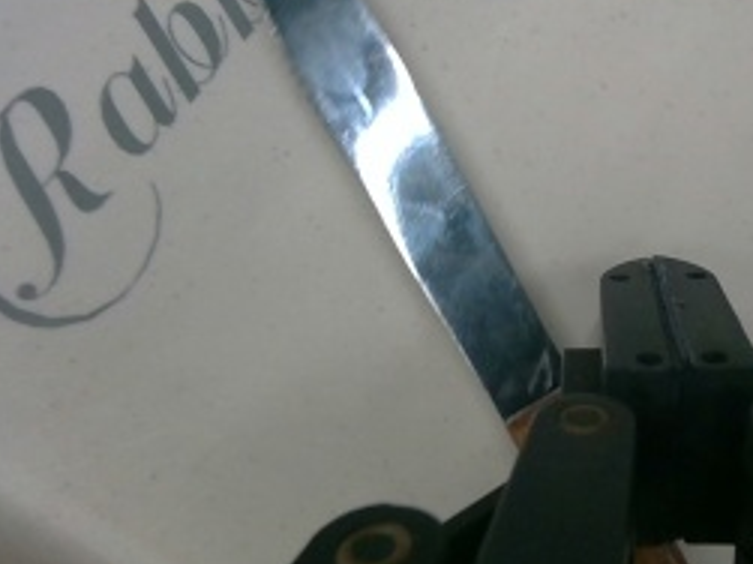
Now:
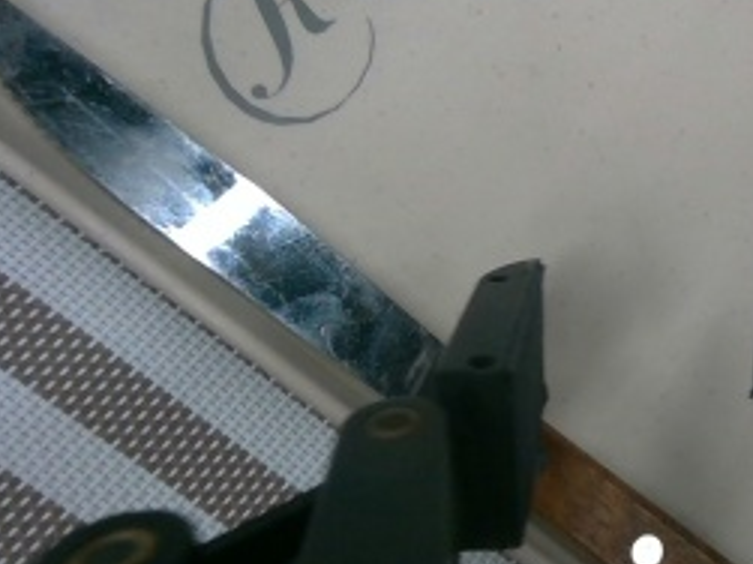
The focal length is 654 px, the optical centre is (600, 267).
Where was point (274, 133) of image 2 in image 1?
[47, 338]
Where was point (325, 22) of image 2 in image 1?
[100, 196]
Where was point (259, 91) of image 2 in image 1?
[27, 291]
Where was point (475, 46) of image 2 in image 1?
[284, 196]
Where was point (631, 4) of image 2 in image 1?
[478, 111]
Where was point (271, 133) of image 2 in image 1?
[43, 339]
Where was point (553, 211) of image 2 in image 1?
[393, 385]
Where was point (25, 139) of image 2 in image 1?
out of view
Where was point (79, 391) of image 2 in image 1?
out of view
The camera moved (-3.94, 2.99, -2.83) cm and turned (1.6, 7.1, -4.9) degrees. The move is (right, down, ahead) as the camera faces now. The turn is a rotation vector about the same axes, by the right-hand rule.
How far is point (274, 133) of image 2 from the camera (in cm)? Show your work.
In image 1: (47, 338)
Lens distortion: small
With the camera's turn undone = (47, 338) rotated by (-1.6, -7.1, 4.9) degrees = (-117, 309)
Disparity in x = -117 - 274 = -391 px
Pixels from centre = -117 - 600 = -717 px
Depth = (focal length · move right - pixels from centre · move ahead) / disparity = (654 · (-3.94) - (-717) · (-2.83)) / (-391) = (-2576.76 - 2029.11) / (-391) = -4605.87 / (-391) = 11.8 cm
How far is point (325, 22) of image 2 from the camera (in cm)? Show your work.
In image 1: (100, 196)
Lens distortion: small
With the camera's turn undone = (100, 196) rotated by (-1.6, -7.1, 4.9) degrees = (-32, 157)
Disparity in x = -32 - 325 = -357 px
Pixels from centre = -32 - 600 = -632 px
Depth = (focal length · move right - pixels from centre · move ahead) / disparity = (654 · (-3.94) - (-632) · (-2.83)) / (-357) = (-2576.76 - 1788.56) / (-357) = -4365.32 / (-357) = 12.2 cm
